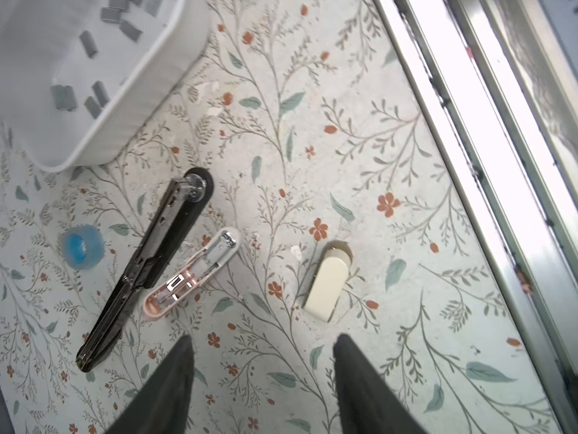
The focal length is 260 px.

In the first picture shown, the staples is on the left.
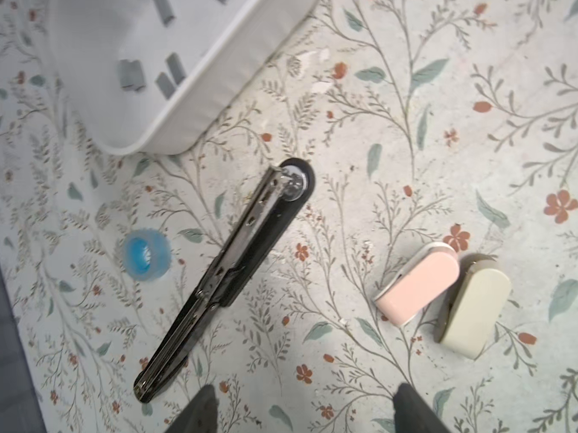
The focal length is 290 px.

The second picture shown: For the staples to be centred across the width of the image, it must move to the right.
